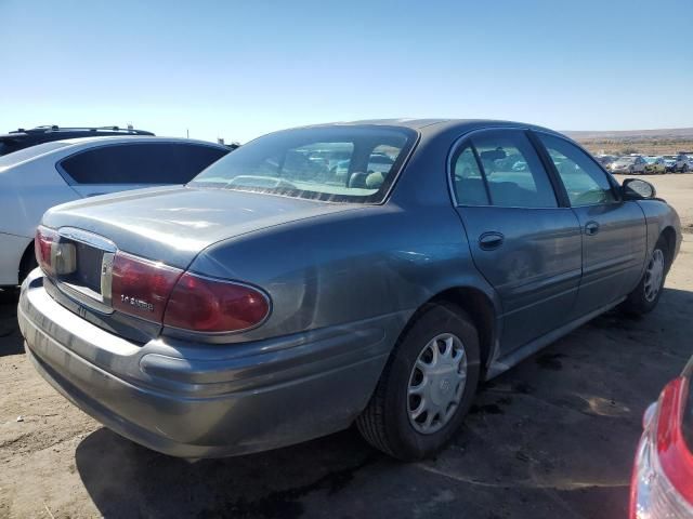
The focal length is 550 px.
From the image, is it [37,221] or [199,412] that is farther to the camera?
[37,221]

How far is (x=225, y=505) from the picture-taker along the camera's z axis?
7.28 ft

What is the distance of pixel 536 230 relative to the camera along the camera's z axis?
2.99 meters

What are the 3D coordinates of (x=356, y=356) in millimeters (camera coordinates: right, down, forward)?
(39, 370, 2094)

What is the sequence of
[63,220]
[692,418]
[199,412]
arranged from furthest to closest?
[63,220] → [199,412] → [692,418]

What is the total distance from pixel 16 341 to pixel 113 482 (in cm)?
223

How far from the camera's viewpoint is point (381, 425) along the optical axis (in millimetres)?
2324

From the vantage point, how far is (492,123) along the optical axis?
3.13 meters

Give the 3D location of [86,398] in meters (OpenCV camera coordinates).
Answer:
(-1.01, 0.54, 2.14)

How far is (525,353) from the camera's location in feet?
10.2

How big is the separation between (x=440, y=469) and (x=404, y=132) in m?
1.63

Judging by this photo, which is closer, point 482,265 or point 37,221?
point 482,265

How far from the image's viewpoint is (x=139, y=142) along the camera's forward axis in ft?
17.5

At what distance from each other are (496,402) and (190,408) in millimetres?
1981

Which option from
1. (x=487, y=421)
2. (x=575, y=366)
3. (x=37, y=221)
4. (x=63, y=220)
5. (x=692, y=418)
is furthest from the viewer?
(x=37, y=221)

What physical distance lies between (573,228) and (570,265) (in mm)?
225

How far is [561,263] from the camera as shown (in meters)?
3.22

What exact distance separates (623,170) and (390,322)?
49.2 metres

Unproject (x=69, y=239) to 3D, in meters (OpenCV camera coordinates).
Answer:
(-1.18, -0.09, 2.34)

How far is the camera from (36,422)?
9.43ft

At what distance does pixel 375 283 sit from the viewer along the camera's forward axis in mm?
2123

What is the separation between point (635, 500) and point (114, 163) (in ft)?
16.2
